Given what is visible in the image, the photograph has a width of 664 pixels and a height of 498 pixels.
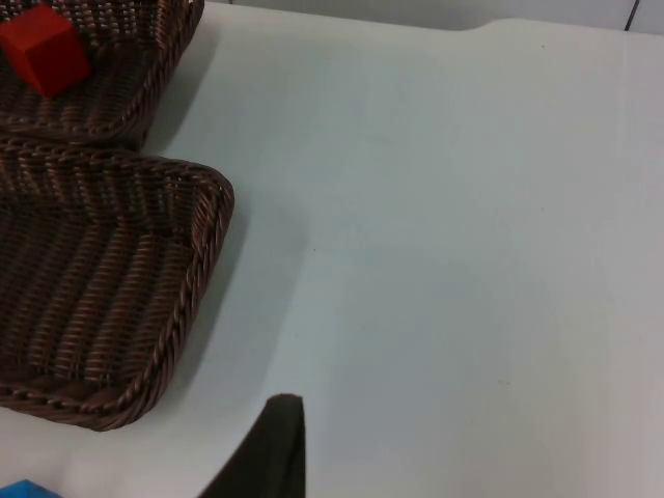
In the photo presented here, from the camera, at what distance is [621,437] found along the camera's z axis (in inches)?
15.66

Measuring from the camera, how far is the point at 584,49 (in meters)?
0.58

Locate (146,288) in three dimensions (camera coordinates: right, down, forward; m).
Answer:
(-0.133, 0.016, 0.459)

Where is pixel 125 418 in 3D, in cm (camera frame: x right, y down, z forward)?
(-11.6, 8.6, 36.0)

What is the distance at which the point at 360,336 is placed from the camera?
442 millimetres

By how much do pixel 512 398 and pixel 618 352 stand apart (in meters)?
0.08

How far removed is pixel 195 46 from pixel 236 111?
0.326 feet

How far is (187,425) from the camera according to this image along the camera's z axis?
0.42 m

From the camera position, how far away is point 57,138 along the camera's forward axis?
1.541 feet

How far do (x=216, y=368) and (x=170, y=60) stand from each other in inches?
9.89

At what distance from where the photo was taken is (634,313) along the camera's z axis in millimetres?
441

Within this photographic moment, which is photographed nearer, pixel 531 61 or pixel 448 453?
pixel 448 453

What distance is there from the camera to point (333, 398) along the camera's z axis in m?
0.42

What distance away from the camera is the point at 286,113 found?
558 mm

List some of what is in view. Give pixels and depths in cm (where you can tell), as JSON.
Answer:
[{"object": "red cube", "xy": [44, 48], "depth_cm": 51.8}, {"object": "blue cube", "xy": [26, 490]}]

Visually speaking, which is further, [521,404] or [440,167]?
[440,167]

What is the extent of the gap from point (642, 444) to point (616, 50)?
0.36 metres
